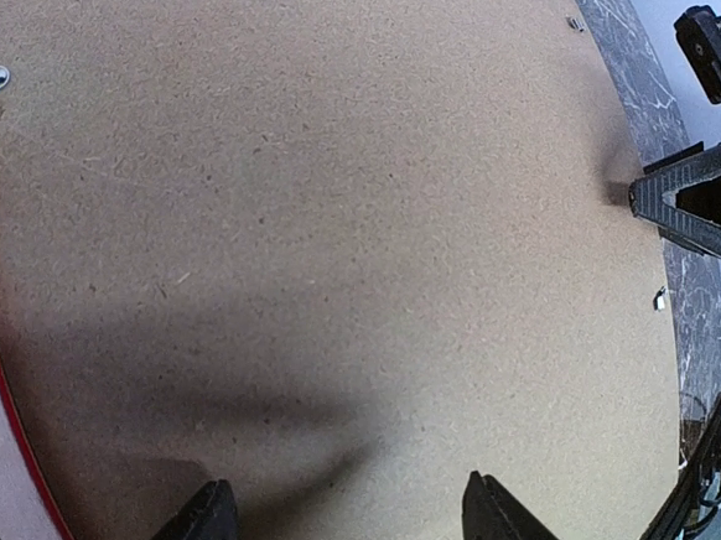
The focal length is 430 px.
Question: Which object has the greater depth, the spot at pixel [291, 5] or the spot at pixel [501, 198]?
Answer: the spot at pixel [501, 198]

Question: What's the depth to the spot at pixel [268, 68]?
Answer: 118 mm

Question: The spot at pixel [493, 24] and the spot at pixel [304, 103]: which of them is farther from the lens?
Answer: the spot at pixel [493, 24]

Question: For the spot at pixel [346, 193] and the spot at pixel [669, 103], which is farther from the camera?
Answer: the spot at pixel [669, 103]

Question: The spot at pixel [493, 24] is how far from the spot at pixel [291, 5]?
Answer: 117 mm

